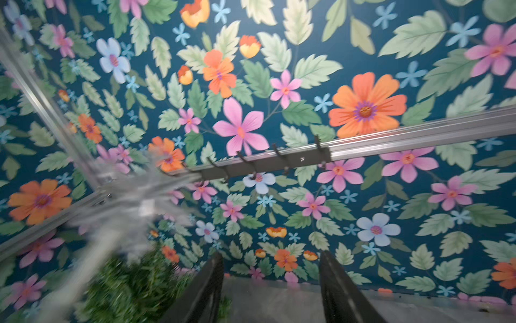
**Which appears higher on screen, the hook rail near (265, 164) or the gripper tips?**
the hook rail near (265, 164)

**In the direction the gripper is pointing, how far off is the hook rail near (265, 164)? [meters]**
0.274 m

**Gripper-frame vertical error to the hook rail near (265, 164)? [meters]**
down by 0.097 m

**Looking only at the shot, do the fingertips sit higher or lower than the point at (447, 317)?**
higher

